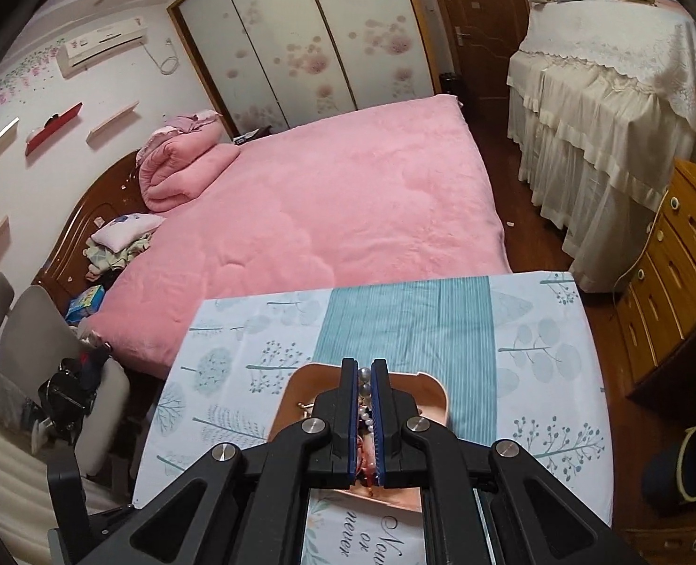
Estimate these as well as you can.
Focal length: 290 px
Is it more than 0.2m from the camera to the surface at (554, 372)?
yes
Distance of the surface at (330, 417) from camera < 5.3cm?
no
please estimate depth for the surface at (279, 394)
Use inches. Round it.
about 14in
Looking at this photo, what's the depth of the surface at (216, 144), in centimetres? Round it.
about 177cm
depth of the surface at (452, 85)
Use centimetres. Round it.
about 210cm
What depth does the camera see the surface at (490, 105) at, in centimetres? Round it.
about 227cm
